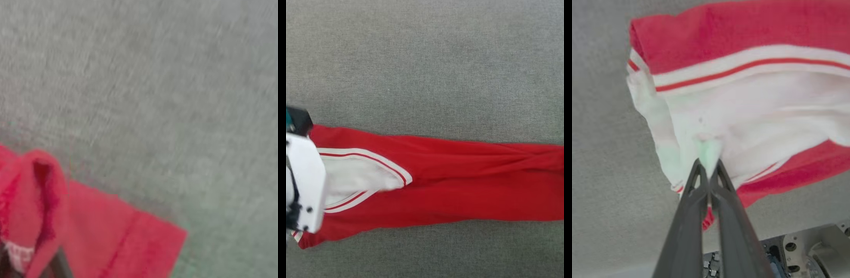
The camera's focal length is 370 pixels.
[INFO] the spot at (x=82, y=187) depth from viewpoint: 12.8 centimetres
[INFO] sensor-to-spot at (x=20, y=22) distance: 14.4 centimetres
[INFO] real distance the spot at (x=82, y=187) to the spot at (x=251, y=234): 6.1 centimetres
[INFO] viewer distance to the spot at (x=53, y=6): 14.8 centimetres
